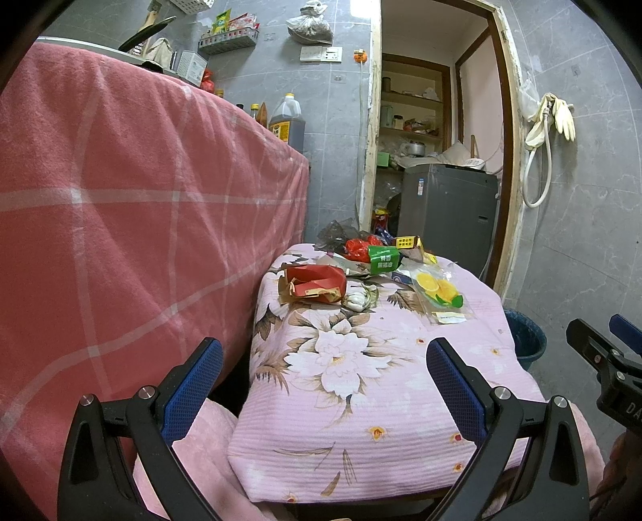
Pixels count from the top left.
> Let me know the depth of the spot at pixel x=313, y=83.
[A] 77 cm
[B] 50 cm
[A] 77 cm
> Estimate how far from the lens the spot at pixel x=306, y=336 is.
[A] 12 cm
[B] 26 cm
[B] 26 cm
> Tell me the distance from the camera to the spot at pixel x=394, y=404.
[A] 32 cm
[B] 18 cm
[B] 18 cm
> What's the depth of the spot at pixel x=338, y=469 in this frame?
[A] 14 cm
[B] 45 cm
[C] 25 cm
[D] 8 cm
[A] 14 cm
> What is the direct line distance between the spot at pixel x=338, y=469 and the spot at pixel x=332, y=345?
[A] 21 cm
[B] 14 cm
[B] 14 cm
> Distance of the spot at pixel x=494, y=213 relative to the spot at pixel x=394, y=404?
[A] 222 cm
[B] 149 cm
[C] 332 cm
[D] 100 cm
[B] 149 cm
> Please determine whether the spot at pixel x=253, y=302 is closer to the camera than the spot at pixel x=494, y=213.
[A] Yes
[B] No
[A] Yes
